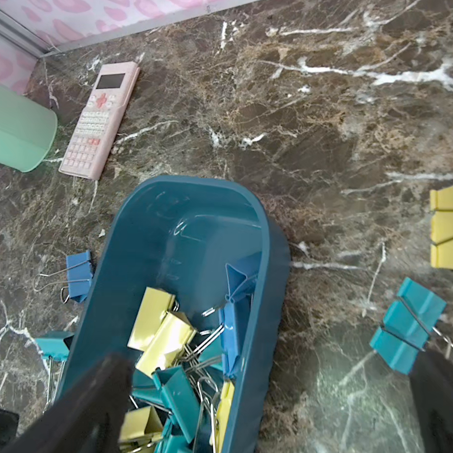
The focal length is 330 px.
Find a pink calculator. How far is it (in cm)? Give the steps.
Position in the image: (96, 127)
Edges: (78, 176), (122, 62)
Size in pixels = √((122 − 78)² + (176 − 62)²) = 122 px
True size ≈ 16.2 cm
Distance from the camera = focal length × true size / size in pixels = 330 × 16.2 / 122 = 43.8 cm
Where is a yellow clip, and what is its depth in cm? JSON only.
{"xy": [156, 302], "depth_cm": 30.7}
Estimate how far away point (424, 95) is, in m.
0.27
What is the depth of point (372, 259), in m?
0.25
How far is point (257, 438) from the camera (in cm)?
24.8
